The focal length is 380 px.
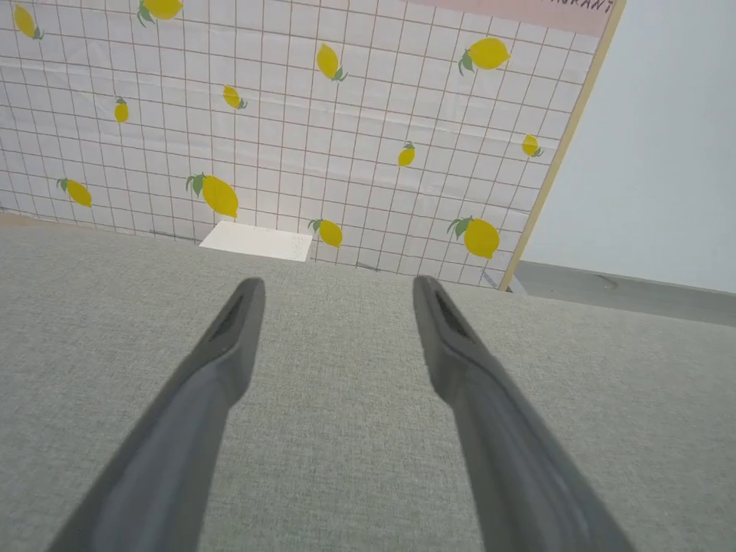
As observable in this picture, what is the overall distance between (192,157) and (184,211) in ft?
0.452

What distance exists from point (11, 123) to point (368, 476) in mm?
1042

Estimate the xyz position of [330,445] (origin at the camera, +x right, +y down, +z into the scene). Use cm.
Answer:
(-1.9, 8.6, 19.3)

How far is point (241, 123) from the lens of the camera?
73.5 centimetres

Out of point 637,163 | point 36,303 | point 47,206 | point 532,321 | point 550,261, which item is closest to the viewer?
point 36,303

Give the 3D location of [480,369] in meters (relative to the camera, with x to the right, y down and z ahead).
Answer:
(0.027, 0.022, 0.095)

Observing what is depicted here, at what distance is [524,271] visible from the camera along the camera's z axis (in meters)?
1.151

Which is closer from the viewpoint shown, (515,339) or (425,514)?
(425,514)

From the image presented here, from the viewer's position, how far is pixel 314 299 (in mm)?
304

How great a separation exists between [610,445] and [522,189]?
2.225 ft

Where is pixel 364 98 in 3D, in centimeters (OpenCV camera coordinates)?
(-0.7, -34.4, 72.0)

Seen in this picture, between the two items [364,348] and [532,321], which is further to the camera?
[532,321]

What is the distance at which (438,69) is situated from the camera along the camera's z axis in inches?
27.45

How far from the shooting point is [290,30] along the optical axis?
2.135 ft

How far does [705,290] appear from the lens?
119.6 centimetres

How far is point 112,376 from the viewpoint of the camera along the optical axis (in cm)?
20.0

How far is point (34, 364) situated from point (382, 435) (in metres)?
0.203

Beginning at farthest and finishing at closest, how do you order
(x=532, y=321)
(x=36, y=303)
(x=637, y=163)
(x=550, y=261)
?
1. (x=550, y=261)
2. (x=637, y=163)
3. (x=532, y=321)
4. (x=36, y=303)

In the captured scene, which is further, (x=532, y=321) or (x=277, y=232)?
(x=277, y=232)

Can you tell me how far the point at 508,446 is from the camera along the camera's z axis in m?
0.080

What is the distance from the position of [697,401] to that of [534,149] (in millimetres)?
611

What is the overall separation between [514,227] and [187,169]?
732 millimetres

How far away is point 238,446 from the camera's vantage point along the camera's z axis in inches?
7.14
